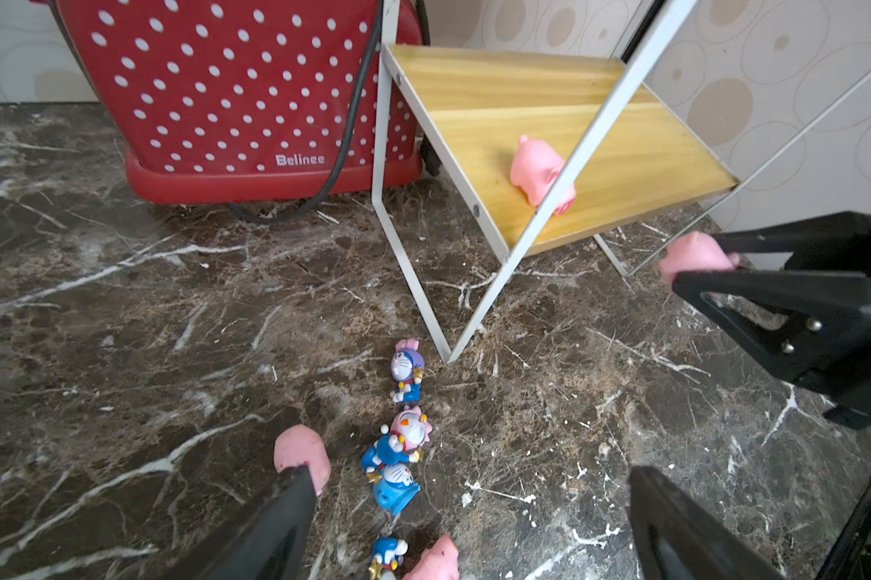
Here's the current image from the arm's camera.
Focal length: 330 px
**Euclidean distance, fingertips → the pink pig seen at column 536, row 163? Report lengths in mm.**
167 mm

